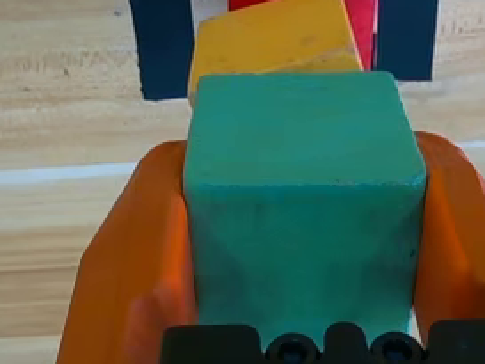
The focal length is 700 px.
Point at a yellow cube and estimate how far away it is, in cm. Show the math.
Pixel: (301, 31)
Edges: (194, 54), (351, 26)
Size in pixels = sqrt((351 - 194)^2 + (54 - 26)^2) = 159 px
Real size ≈ 3.8 cm
Depth = focal length * real size / size in pixels = 700 * 3.8 / 159 = 16.7 cm
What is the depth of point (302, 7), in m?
0.17
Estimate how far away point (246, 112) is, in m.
0.13
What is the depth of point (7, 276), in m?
0.29
